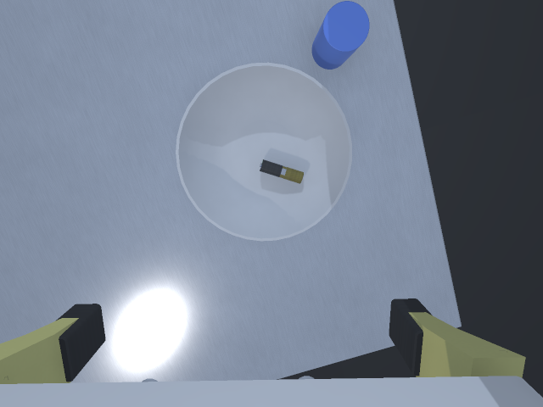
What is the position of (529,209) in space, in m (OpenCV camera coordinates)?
(0.998, 0.025, 1.188)

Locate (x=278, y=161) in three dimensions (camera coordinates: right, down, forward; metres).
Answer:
(0.009, -0.050, 0.364)

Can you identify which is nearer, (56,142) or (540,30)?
(56,142)

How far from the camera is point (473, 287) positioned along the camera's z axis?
49.00 inches

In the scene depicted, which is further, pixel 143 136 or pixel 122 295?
pixel 122 295

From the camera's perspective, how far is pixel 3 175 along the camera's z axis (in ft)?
1.192

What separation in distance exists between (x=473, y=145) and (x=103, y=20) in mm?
1231

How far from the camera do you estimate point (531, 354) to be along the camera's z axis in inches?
51.61

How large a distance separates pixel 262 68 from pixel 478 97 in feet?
3.687

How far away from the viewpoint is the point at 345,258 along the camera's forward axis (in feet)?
1.289

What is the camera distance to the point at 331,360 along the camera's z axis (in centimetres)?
42.1

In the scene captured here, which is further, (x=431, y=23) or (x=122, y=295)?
(x=431, y=23)

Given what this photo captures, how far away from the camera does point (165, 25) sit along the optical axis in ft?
1.105

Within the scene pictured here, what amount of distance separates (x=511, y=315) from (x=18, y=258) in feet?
5.360

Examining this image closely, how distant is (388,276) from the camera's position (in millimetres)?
399

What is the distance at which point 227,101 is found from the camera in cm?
33.5

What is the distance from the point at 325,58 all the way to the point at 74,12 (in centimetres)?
27.6
